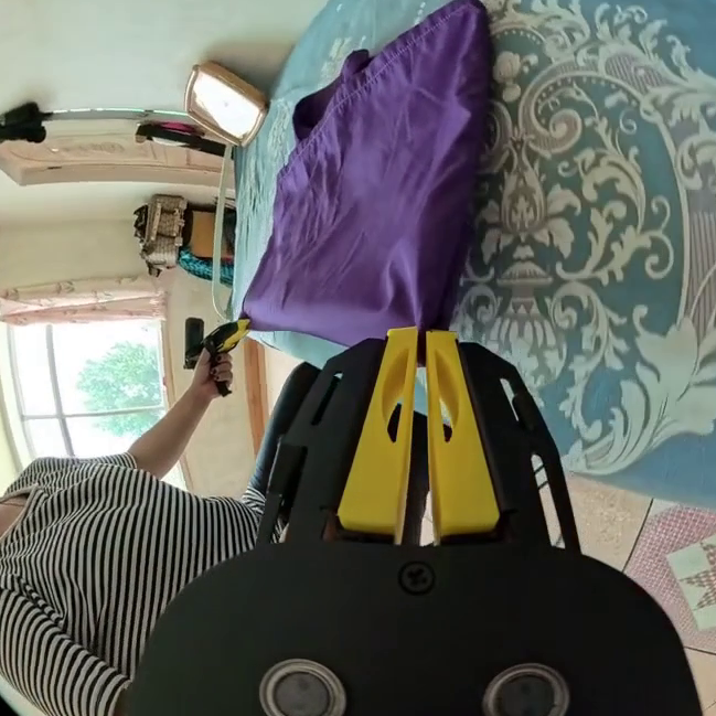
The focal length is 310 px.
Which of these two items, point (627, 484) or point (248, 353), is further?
point (248, 353)

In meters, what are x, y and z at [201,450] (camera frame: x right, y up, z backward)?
(-1.465, -0.845, -2.665)

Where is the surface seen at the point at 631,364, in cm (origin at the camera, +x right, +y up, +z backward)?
(12.3, -0.5, -10.5)

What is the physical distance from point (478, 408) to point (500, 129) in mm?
188

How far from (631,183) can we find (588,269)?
0.165 ft

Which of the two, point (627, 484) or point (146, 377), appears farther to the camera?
point (146, 377)

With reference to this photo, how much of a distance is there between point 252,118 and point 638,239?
1067mm

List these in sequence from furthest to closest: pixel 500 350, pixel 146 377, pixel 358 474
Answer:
pixel 146 377
pixel 500 350
pixel 358 474

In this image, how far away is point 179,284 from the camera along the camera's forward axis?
7.687 feet

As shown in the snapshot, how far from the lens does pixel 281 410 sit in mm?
513

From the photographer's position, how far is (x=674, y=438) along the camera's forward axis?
0.086 metres

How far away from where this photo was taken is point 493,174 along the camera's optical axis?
0.166m

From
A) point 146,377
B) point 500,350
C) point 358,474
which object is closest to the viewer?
point 358,474

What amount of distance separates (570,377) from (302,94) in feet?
2.233

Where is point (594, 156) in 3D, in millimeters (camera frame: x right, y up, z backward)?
(117, 105, -107)

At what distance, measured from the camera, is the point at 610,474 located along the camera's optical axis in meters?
0.116

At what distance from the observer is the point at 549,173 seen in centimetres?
13.1

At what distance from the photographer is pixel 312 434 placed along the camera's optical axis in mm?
82

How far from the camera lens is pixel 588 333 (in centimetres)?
12.3

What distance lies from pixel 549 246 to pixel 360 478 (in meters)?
0.151

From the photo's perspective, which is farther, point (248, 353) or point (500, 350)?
point (248, 353)

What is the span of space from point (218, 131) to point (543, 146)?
1.172 metres

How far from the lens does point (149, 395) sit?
2.520m
